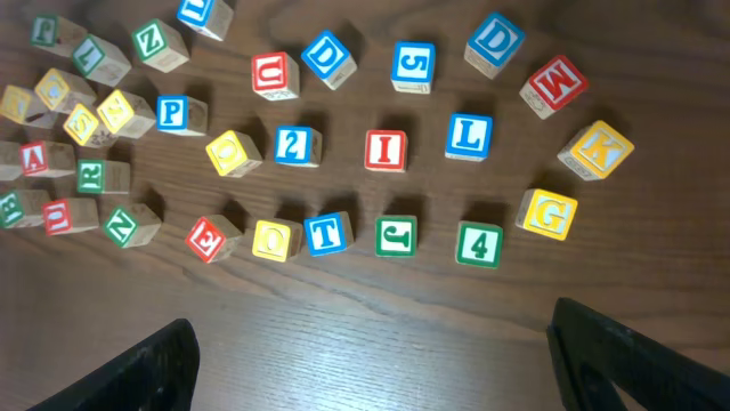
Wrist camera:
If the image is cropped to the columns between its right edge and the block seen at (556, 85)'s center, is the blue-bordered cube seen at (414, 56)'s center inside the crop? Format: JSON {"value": "no"}
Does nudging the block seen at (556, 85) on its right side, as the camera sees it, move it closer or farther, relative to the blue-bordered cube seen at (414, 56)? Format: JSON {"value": "closer"}
